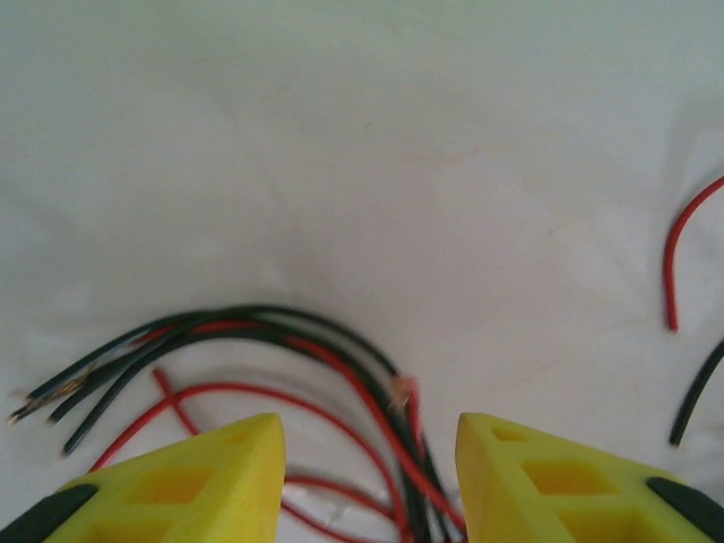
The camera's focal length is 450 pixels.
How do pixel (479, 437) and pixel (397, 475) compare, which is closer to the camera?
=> Pixel (479, 437)
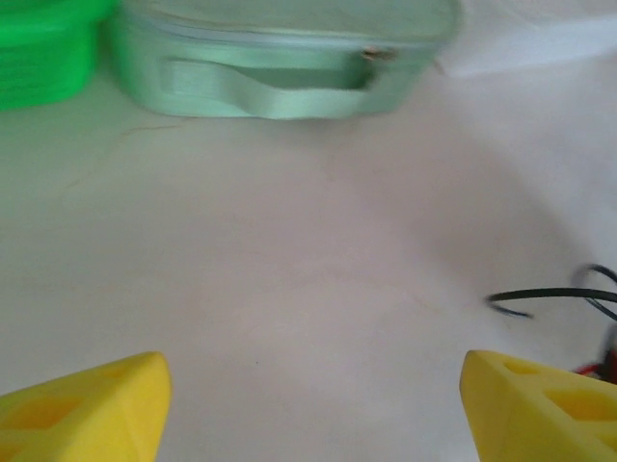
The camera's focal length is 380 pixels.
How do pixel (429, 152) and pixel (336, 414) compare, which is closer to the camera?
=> Pixel (336, 414)
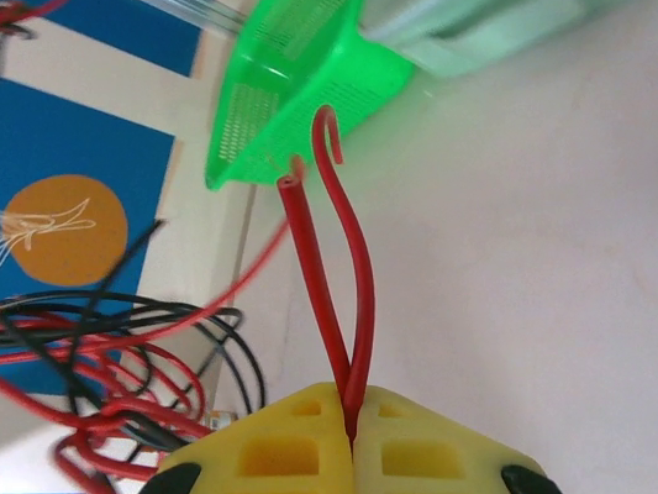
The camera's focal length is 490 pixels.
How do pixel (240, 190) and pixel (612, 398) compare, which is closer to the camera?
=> Pixel (612, 398)
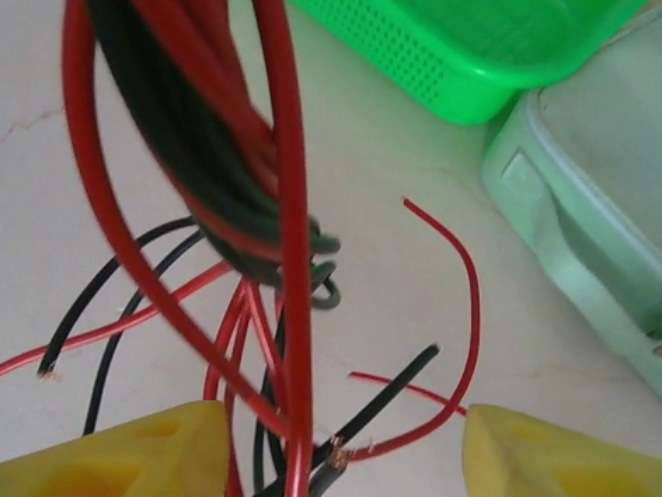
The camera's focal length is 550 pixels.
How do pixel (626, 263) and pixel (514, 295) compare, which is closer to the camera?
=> Pixel (626, 263)
